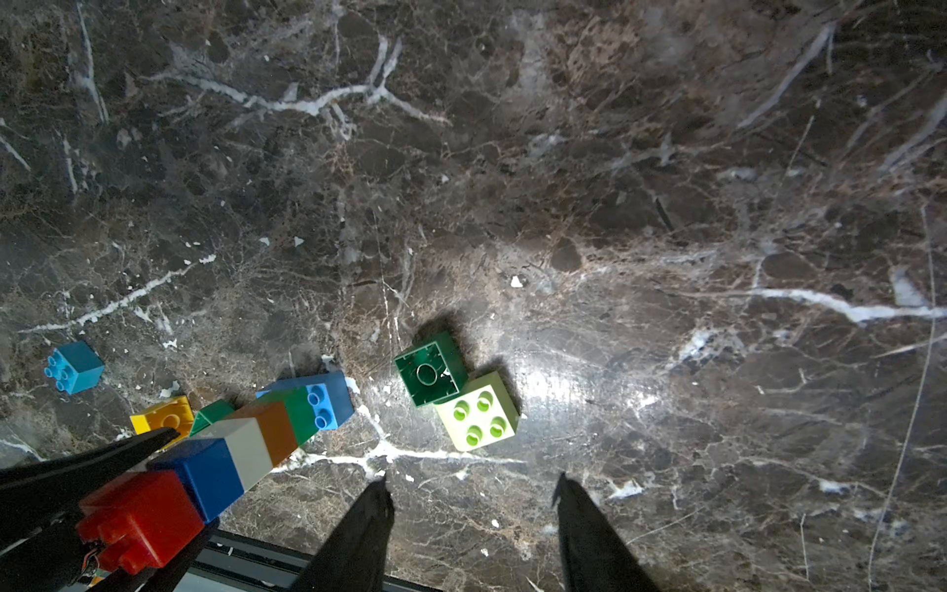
Looking down the gripper's axis, how far ahead of the tips is the dark green brick at (430, 373)?
A: 0.068 meters B: 0.047 meters C: 0.099 meters
C
How far is the lime brick at (479, 413) from the end effector fingertips?
A: 0.063 meters B: 0.040 meters C: 0.151 meters D: 0.098 meters
D
For alignment with the dark green brick at (430, 373), what lateral step should the arm take?
A: right 0.025 meters B: left 0.025 meters
B
